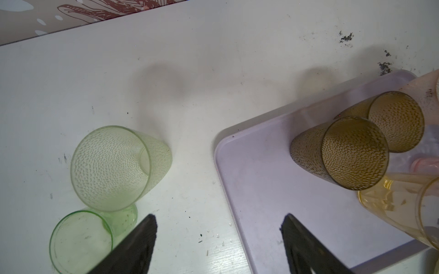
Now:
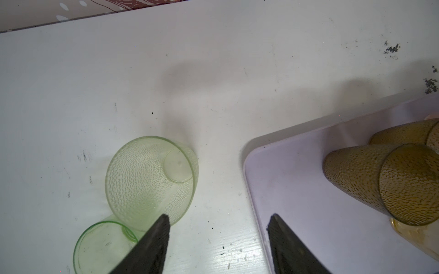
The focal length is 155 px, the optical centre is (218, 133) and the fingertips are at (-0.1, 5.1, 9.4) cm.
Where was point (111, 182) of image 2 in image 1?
[77, 170]
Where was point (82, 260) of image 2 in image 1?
[59, 250]
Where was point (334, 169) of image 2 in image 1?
[295, 151]
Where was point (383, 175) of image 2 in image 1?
[326, 147]
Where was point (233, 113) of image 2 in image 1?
[203, 107]
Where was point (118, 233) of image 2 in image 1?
[98, 227]
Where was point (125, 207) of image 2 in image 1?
[92, 193]
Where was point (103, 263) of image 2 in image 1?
[81, 254]
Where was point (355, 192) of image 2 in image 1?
[310, 167]
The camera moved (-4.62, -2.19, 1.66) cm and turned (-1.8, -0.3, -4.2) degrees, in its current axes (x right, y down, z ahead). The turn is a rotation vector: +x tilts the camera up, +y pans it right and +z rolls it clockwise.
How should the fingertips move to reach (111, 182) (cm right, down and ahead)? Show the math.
Match in image 1: (77, 170)
Lens distortion: small
Without the rotation = (77, 170) rotated by (1.8, 0.3, 4.2) degrees = (77, 154)
Disparity in x = 77 - 111 = -34 px
Pixels from centre = 77 - 218 = -141 px
Depth = (focal length × move right - pixels from centre × move ahead) / disparity = (155 × (-4.62) - (-141) × 1.66) / (-34) = (-716.1 - (-234.06)) / (-34) = -482.04 / (-34) = 14.2 cm
Right of the camera ≈ -9.8 cm
Down from the camera ≈ 4.2 cm
From the fingertips = (right, down, depth) - fingertips = (-9.8, 4.2, 14.2) - (-0.1, 5.1, 9.4) = (-9.7, -0.9, 4.8) cm
If I closed now, would that point be between the fingertips? no
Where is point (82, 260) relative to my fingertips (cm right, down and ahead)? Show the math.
Match in image 1: (59, 250)
Lens distortion: small
Without the rotation = (59, 250) rotated by (1.8, 0.3, 4.2) degrees = (56, 230)
Disparity in y = 230 - 260 = -30 px
Pixels from centre = 230 - 133 = 97 px
Depth = (focal length × move down - pixels from centre × move ahead) / disparity = (155 × (-2.19) - 97 × 1.66) / (-30) = (-339.45 - 161.02) / (-30) = -500.47 / (-30) = 16.7 cm
Right of the camera ≈ -14.7 cm
Down from the camera ≈ 12.9 cm
From the fingertips = (right, down, depth) - fingertips = (-14.7, 12.9, 16.7) - (-0.1, 5.1, 9.4) = (-14.6, 7.8, 7.3) cm
If I closed now, would that point be between the fingertips? no
